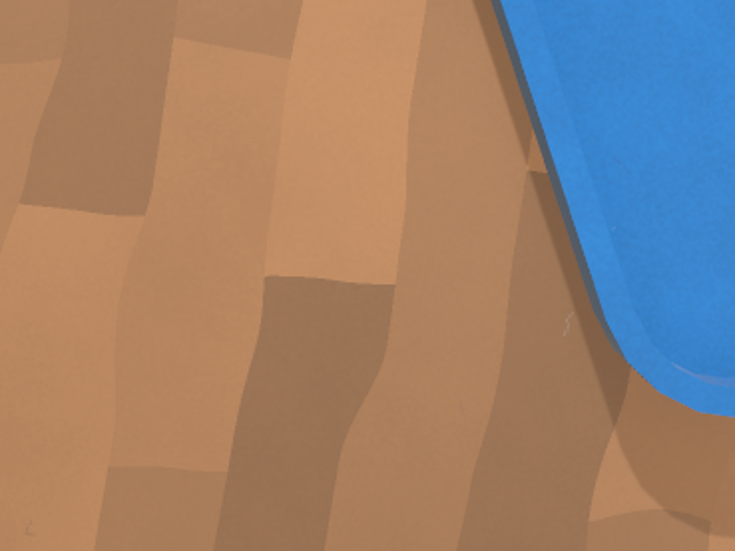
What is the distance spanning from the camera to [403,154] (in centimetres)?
12.1

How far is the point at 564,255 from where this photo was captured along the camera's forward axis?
11.9 cm

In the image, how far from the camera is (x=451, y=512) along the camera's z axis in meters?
0.12

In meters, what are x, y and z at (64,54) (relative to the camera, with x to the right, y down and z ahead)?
(-0.048, -0.035, 0.126)

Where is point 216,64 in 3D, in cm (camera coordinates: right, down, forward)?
(-2.4, -3.4, 12.3)

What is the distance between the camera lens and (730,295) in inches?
4.48

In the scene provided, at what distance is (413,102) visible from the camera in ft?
0.39

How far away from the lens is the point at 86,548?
0.13 metres

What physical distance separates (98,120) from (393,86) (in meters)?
0.05

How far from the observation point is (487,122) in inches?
4.69

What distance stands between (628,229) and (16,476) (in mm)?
107

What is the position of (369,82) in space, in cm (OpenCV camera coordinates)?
(0.0, -3.1, 12.1)

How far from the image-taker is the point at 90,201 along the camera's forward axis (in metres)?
0.13

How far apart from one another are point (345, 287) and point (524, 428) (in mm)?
37

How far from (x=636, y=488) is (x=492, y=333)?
1.37 inches

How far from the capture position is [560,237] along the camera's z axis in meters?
0.12
